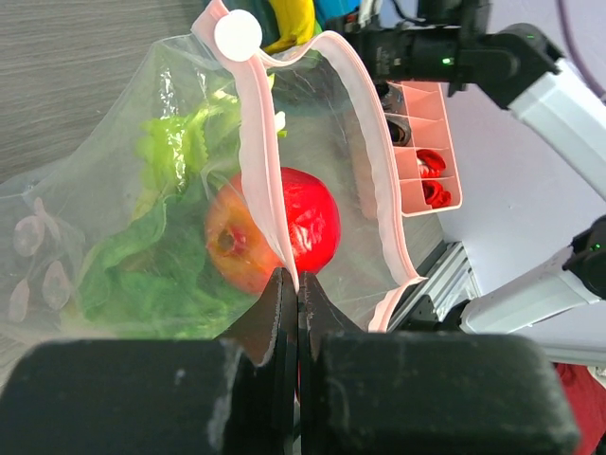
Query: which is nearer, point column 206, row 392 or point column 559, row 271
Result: point column 206, row 392
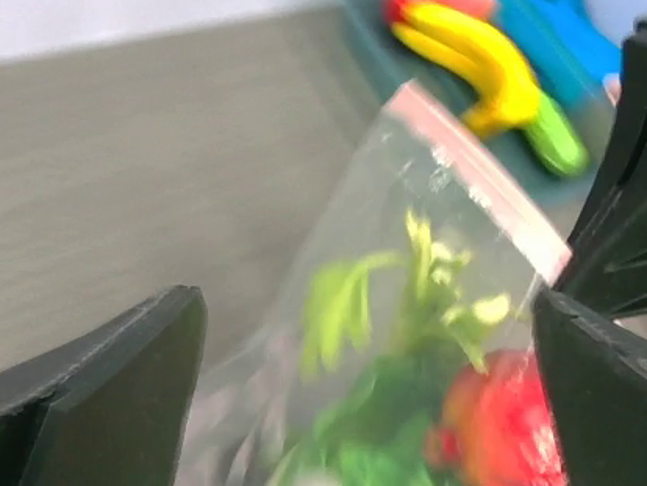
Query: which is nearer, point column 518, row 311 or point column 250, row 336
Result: point column 518, row 311
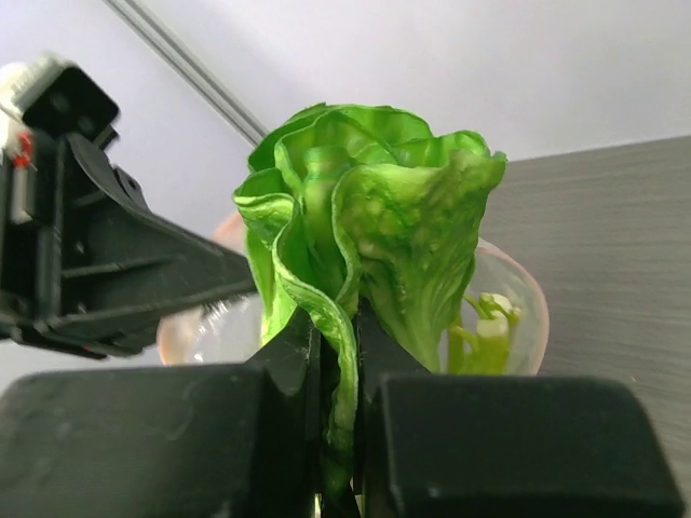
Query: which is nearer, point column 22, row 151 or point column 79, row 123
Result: point column 22, row 151
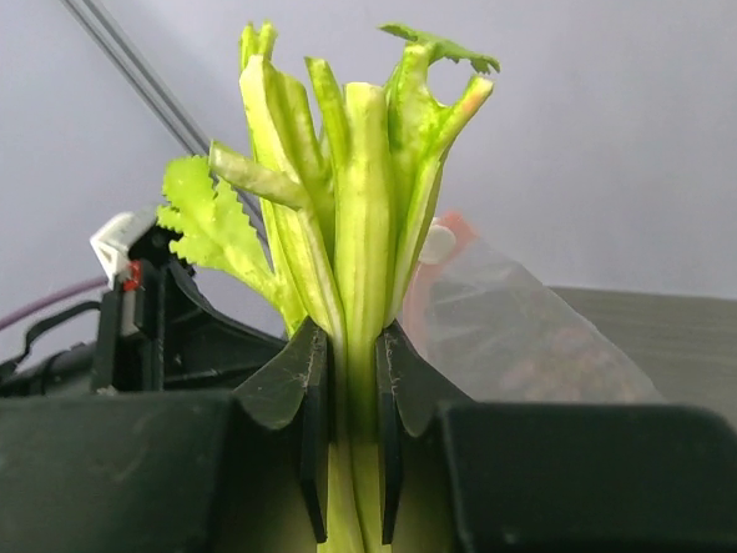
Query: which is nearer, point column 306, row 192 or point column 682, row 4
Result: point column 306, row 192
